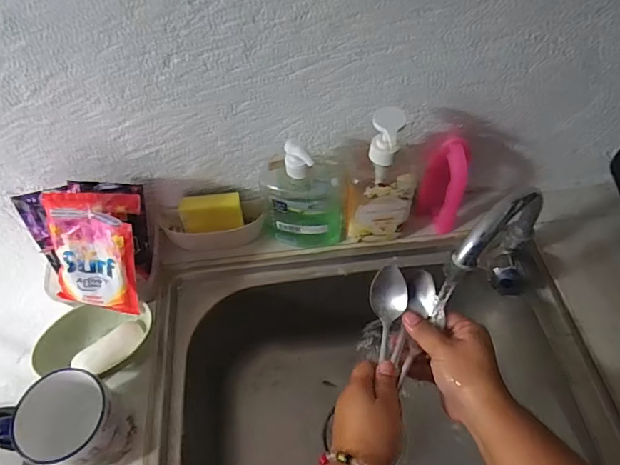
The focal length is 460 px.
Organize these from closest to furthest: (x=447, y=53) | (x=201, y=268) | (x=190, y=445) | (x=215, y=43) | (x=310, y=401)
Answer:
(x=215, y=43) → (x=447, y=53) → (x=190, y=445) → (x=201, y=268) → (x=310, y=401)

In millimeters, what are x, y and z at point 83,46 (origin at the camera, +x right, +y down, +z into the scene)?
(-204, -167, 414)

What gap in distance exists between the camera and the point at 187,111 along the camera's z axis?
0.489m

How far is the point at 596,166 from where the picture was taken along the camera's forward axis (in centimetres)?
63.7

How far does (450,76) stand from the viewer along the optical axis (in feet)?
1.630

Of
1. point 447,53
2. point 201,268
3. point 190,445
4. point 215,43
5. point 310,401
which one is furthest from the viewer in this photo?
point 310,401

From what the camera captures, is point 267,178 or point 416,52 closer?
point 416,52

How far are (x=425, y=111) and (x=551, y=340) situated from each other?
31.0 cm

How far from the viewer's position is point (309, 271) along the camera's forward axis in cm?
62.4

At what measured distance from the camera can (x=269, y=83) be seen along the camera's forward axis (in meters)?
0.473

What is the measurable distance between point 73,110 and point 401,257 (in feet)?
1.372

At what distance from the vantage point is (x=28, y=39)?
403 mm

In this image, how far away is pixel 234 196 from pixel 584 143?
1.539 ft

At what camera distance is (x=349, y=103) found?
509 millimetres

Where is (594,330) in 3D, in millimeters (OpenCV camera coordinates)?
(332, 114, 537)

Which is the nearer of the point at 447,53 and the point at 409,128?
the point at 447,53

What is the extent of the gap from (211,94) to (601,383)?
52.4 centimetres

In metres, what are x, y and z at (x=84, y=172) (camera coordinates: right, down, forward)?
(-0.264, -0.070, 0.539)

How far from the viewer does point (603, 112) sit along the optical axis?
0.570 meters

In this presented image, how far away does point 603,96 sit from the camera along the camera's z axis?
549 millimetres

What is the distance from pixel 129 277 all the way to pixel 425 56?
38.7 cm

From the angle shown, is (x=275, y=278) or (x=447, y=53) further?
(x=275, y=278)

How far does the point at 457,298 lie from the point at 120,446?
49.1 centimetres
